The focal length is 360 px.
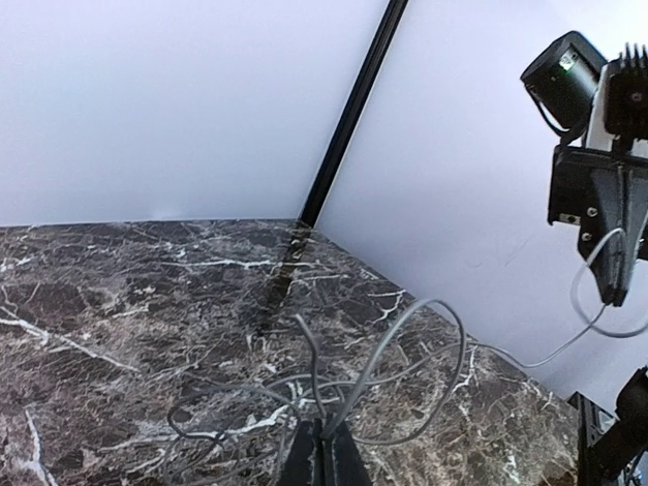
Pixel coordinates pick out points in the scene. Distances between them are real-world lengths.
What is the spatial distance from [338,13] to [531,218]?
551 millimetres

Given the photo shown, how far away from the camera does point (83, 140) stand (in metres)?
0.398

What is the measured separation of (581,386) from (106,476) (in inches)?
29.40

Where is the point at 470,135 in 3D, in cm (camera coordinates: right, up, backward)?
(29.4, 21.4, -64.8)

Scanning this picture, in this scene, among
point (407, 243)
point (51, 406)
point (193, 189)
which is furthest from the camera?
point (407, 243)

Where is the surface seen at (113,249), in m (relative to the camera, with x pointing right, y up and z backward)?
(-0.271, -0.008, -0.401)

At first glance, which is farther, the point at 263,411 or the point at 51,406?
the point at 263,411

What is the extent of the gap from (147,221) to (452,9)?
75.3 cm

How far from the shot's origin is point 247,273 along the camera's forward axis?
0.495m

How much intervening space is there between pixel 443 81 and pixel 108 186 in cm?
66.8

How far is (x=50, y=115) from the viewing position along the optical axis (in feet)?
1.126

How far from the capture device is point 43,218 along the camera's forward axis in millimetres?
399

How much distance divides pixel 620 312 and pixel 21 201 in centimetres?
98.9

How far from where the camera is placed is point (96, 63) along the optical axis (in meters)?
0.358

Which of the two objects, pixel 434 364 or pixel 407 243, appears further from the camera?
pixel 407 243

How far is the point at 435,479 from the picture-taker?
0.881ft

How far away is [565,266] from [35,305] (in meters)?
0.781

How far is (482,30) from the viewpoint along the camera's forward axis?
0.606 meters

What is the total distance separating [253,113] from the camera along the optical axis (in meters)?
0.608

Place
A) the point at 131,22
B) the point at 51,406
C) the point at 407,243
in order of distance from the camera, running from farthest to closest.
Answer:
the point at 407,243
the point at 131,22
the point at 51,406

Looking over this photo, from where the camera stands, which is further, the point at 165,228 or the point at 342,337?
the point at 165,228

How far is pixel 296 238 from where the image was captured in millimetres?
693

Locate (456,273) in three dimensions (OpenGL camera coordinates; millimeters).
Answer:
(267, -61, -681)
